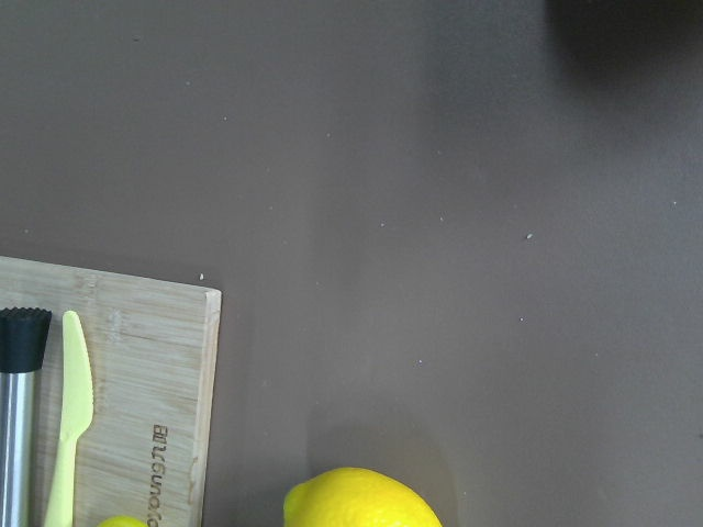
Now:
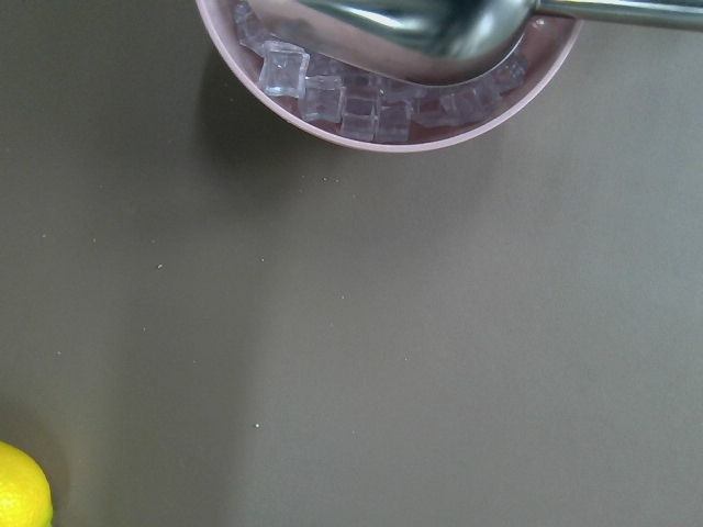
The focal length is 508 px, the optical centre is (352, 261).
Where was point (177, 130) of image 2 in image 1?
[522, 59]
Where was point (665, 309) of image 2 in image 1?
out of view
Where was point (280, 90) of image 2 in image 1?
out of view
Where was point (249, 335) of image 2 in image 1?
[672, 308]
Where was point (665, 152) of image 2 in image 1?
out of view
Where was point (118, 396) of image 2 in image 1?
[502, 407]
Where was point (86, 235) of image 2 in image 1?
[430, 215]
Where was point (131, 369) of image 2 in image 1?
[513, 371]
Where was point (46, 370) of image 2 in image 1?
[410, 383]
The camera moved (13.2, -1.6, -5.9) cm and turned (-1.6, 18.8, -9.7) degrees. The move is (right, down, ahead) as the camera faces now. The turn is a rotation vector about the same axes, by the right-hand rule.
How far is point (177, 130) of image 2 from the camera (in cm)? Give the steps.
Match in image 1: (522, 59)
Lens distortion: small
Corrected for the turn = (522, 59) rotated by (1.6, -18.8, 9.7) degrees = (382, 72)
Disparity in x = 382 - 177 = 205 px
Pixels from centre = 382 - 352 = 30 px
Depth = (focal length * move right - pixels from centre * move ahead) / disparity = (508 * 13.2 - 30 * (-5.9)) / 205 = (6705.6 - (-177)) / 205 = 6882.6 / 205 = 33.6 cm
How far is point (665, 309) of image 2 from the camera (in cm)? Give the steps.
Match in image 1: out of view, so can't triangulate
Estimated depth ≈ 35.6 cm
